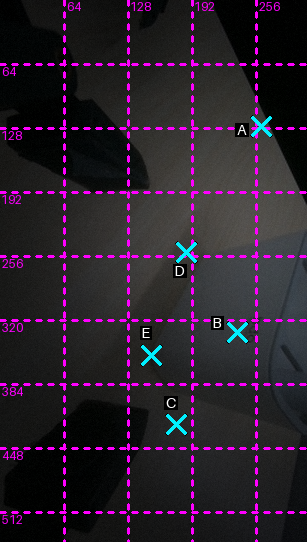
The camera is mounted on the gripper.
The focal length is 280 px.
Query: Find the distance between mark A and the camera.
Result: About 45.0 cm.
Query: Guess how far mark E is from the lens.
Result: About 24.8 cm.
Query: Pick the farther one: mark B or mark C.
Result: Mark C.
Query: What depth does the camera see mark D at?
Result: About 29.4 cm.
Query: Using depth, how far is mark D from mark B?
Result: About 12.4 cm.
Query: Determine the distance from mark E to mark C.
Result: About 7.0 cm.
